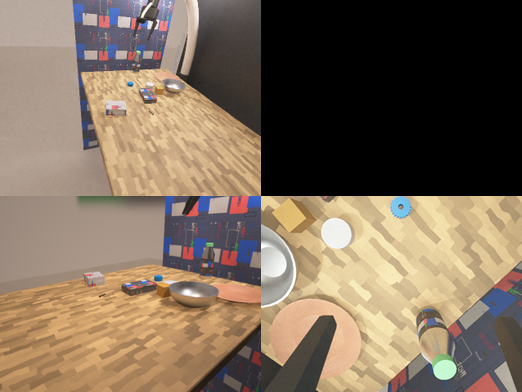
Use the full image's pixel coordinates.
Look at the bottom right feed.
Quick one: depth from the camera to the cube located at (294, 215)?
30.8 cm

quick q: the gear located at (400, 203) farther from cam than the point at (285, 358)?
no

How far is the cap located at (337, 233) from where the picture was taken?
32.3 cm

